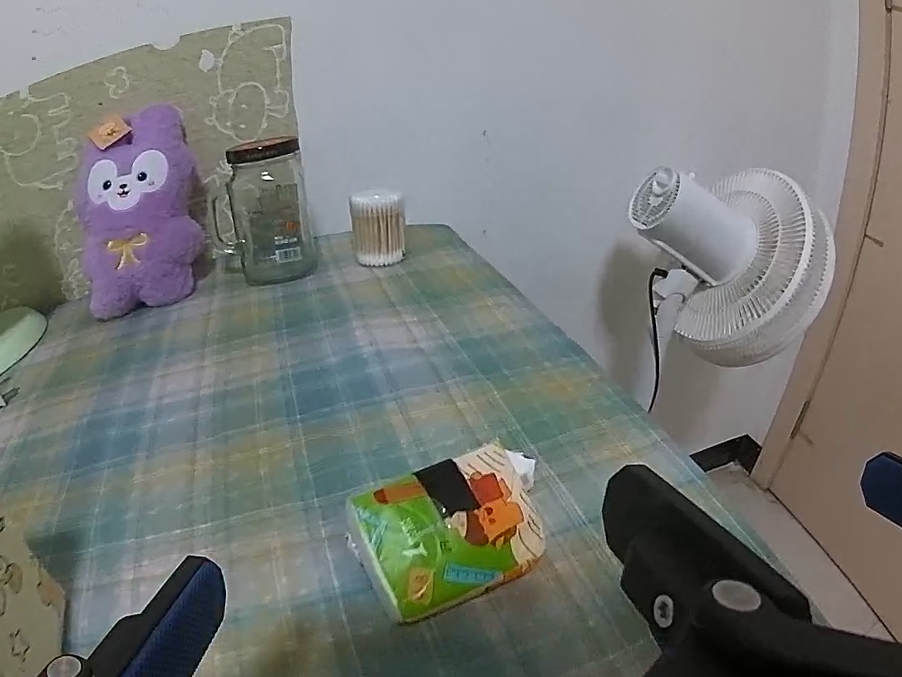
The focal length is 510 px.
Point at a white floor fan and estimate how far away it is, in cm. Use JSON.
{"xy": [736, 266], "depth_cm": 54.6}
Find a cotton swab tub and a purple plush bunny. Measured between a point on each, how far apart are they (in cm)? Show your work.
Cotton swab tub: pixel (377, 228), depth ≈ 48.4 cm
Purple plush bunny: pixel (138, 212), depth ≈ 41.2 cm
Difference in the image plane ≈ 23.2 cm
Depth difference = 48.4 − 41.2 = 7.2 cm
Straight-line distance = √(difference in the image plane² + depth difference²) = √(23.2² + 7.2²) = 24.3 cm
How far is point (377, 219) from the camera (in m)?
0.48
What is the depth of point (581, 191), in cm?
65.3
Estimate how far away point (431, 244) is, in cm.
55.2
